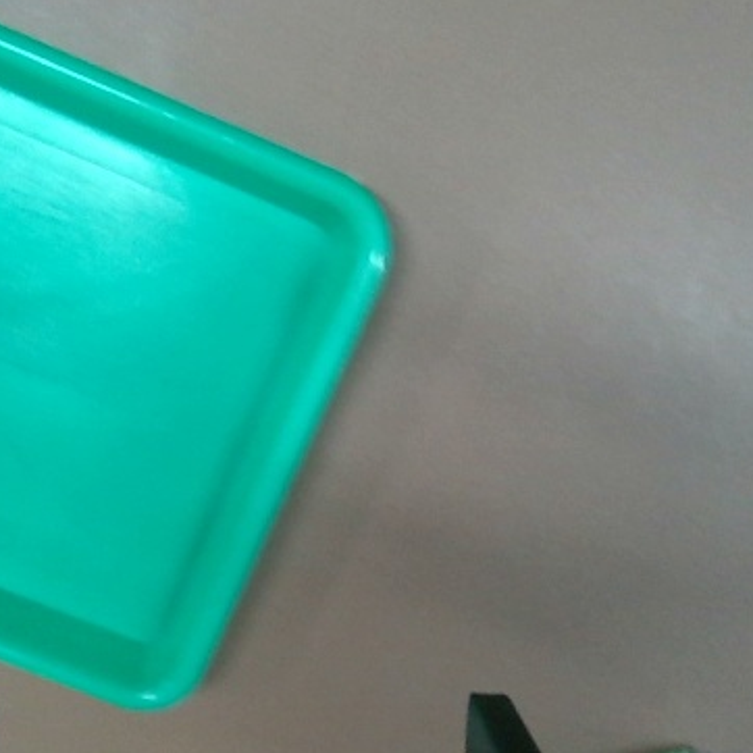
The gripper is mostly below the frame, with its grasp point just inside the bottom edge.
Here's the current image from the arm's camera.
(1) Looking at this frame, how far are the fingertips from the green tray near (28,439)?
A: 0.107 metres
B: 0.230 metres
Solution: B
